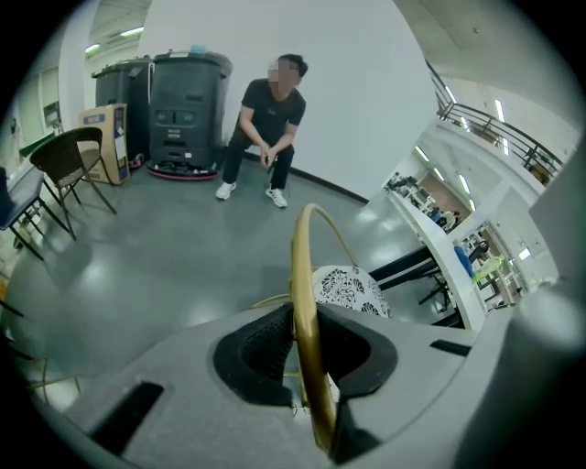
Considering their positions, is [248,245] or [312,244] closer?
[248,245]

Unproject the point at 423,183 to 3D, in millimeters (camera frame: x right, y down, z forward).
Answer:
(5691, -2325, 4831)

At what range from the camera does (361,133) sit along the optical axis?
1.513 meters

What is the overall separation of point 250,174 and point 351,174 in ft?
4.850

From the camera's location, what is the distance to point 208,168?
41.94 inches

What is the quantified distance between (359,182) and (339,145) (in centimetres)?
72.4

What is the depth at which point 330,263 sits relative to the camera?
1.145m

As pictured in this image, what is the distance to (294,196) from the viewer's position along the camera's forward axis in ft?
5.124

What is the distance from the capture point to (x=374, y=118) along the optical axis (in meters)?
1.348

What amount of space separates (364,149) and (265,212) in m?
1.659

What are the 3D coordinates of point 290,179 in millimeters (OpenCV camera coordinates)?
(-102, -751, 1794)

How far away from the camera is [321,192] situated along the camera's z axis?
1.914 metres

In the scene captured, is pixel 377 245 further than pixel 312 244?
Yes

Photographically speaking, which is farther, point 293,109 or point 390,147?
point 390,147

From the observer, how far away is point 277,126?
93.4cm

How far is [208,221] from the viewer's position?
91.7cm

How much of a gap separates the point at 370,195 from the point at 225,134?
2.430m

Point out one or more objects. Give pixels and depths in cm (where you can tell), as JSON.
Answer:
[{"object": "floor", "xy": [173, 265], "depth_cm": 64.5}, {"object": "seat cushion", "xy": [352, 291]}]
